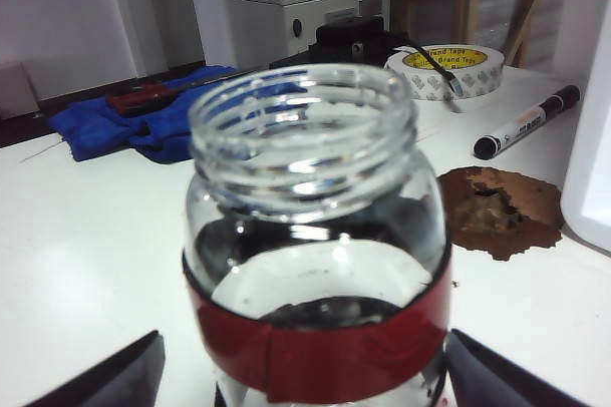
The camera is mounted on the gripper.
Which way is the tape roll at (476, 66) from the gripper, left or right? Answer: right
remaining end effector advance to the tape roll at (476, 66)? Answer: 402 millimeters
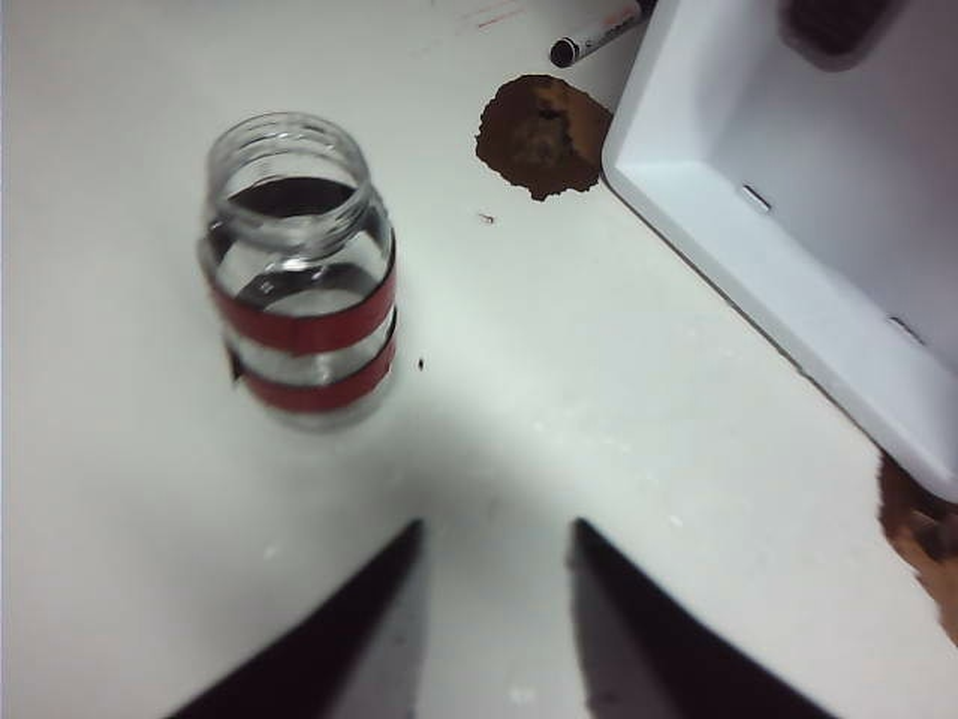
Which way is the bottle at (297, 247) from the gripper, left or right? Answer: left
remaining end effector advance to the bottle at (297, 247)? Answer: 124 millimeters
